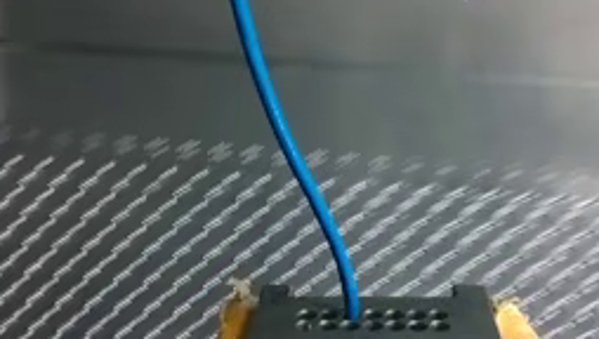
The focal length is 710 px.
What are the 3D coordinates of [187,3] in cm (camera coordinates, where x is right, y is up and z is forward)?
(-6.4, 9.5, 42.9)

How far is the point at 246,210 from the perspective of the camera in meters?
0.451

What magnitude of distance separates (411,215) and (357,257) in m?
0.045

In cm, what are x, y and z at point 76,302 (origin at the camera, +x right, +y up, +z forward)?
(-14.8, -8.9, 48.4)

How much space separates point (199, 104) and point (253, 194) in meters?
0.063

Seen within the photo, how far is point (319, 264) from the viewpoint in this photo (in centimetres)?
45.1

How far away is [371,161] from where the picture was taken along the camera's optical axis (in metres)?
0.431

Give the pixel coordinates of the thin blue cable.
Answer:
[284, 130]

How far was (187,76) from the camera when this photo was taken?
1.439 feet

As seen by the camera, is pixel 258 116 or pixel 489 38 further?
pixel 258 116

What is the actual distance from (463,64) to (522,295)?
149 millimetres

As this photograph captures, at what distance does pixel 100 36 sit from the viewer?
44.3cm

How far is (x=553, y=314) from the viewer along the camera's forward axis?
0.432 m

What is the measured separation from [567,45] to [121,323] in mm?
332

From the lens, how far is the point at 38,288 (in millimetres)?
486

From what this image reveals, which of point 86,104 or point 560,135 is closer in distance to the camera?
point 560,135

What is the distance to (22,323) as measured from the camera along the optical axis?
49.4cm
